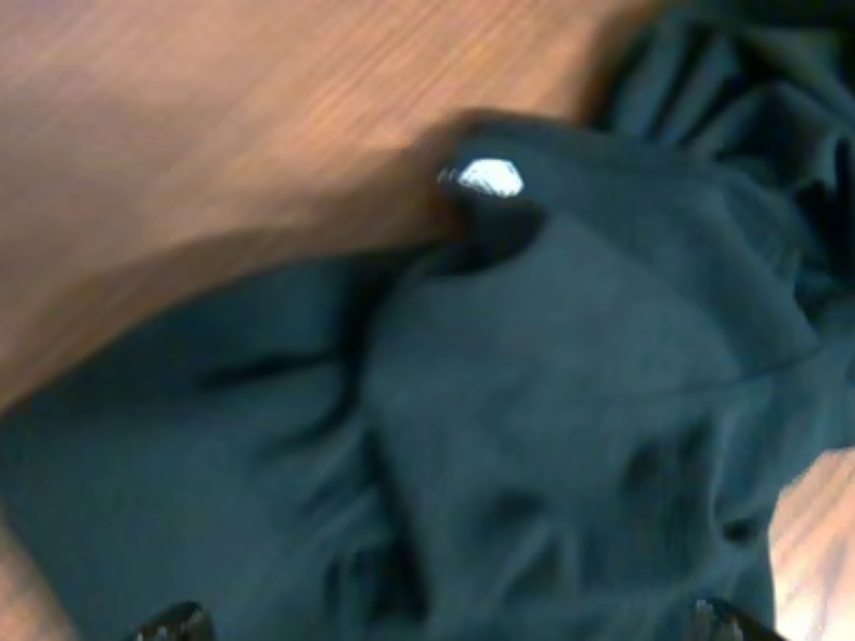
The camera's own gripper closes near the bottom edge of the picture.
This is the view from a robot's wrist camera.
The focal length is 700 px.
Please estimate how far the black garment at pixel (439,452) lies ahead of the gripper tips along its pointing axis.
127 millimetres
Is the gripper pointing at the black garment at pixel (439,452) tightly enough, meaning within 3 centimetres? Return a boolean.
false
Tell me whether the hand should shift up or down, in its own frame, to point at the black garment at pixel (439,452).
down
